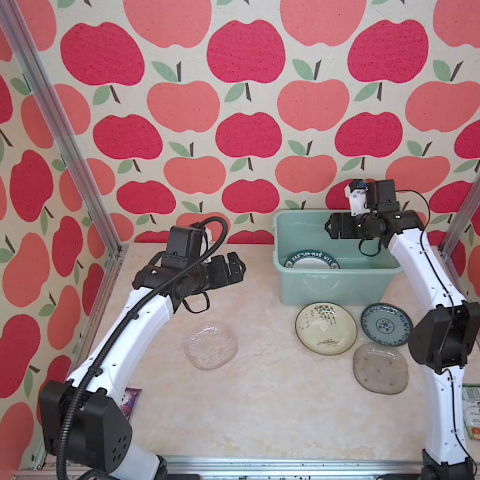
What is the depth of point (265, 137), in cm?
98.1
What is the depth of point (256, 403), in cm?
88.5
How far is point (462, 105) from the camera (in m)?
0.906
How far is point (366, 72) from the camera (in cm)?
85.9
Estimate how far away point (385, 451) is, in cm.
81.1
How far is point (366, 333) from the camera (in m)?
1.001
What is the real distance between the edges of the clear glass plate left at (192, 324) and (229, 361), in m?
0.153
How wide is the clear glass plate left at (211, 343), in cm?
14.9
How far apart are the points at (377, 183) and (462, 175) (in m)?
0.477
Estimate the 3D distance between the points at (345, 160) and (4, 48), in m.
0.870
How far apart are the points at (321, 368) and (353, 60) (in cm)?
78.5
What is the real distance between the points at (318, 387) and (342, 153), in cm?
66.7
